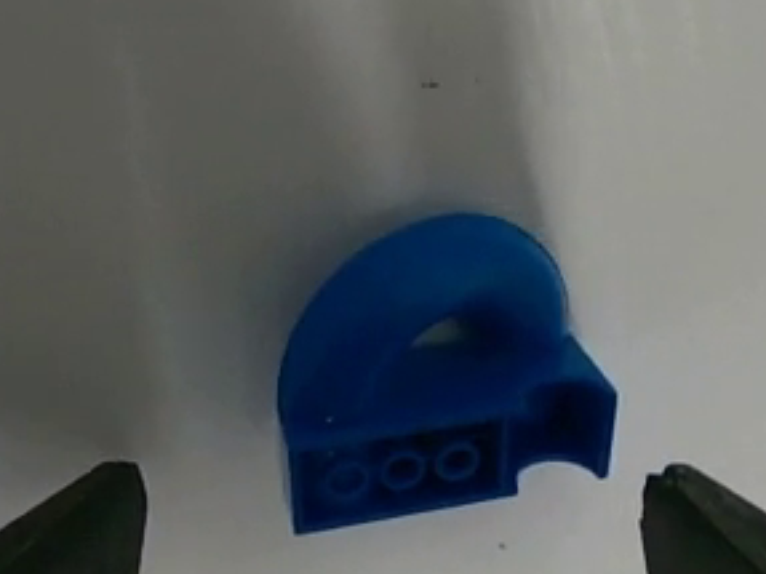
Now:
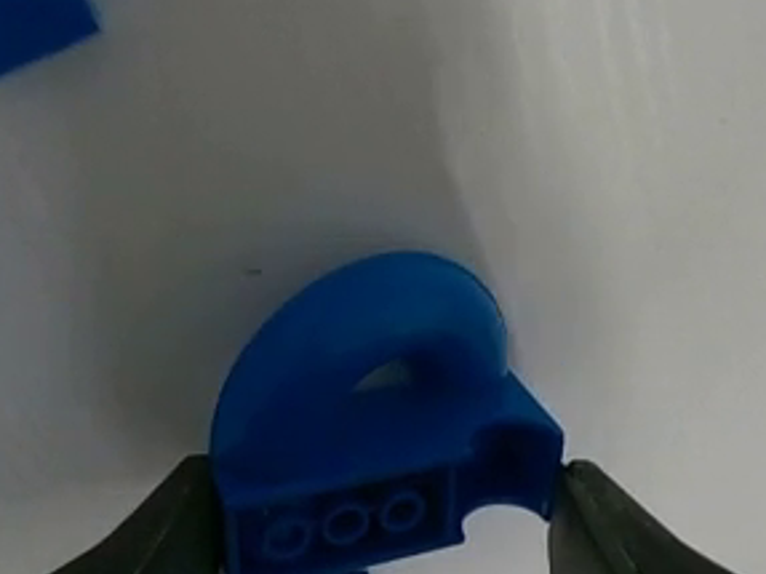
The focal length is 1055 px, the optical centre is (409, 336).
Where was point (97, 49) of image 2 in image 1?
out of view
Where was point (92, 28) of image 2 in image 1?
out of view
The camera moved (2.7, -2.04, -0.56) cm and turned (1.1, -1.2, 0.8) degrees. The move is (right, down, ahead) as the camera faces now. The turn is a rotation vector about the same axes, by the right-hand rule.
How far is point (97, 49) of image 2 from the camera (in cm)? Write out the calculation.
Same point in image 1: out of view, so can't triangulate
Depth by eye ≈ 12.2 cm
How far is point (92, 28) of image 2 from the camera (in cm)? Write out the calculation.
Same point in image 1: out of view, so can't triangulate
Depth by eye ≈ 11.6 cm
